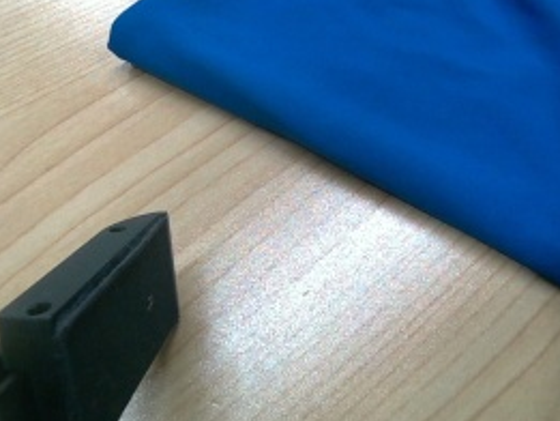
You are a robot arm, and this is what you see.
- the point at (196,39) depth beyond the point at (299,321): 3.5cm
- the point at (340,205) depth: 11.1cm
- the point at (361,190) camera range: 11.3cm
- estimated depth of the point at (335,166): 11.7cm
